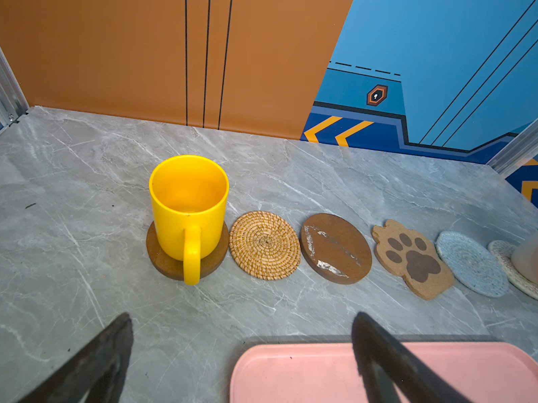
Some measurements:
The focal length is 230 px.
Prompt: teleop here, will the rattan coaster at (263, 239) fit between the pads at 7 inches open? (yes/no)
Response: yes

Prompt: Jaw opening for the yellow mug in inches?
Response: about 2.8 inches

